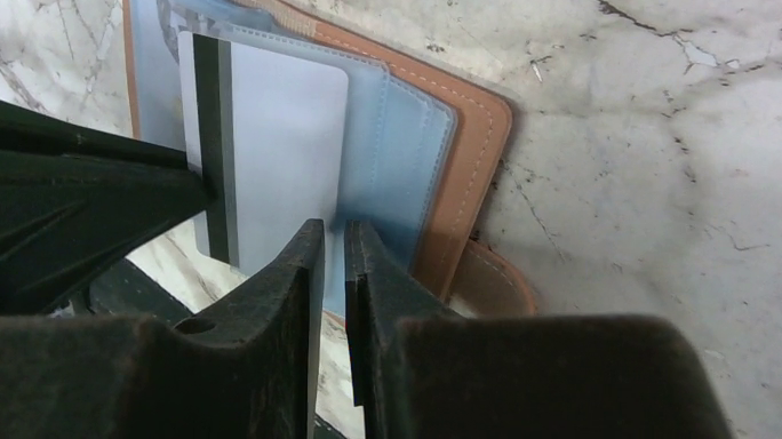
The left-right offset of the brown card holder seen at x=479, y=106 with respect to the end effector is 3.5 centimeters right.
